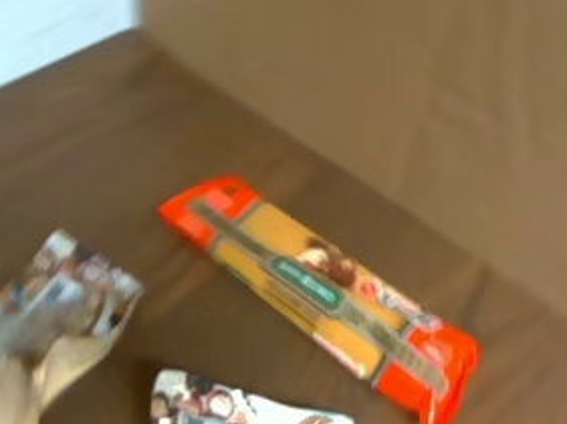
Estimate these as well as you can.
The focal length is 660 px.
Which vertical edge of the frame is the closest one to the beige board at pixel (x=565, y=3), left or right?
right

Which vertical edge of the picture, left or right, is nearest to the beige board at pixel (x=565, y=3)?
right

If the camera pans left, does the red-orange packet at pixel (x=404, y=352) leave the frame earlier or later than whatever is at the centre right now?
earlier

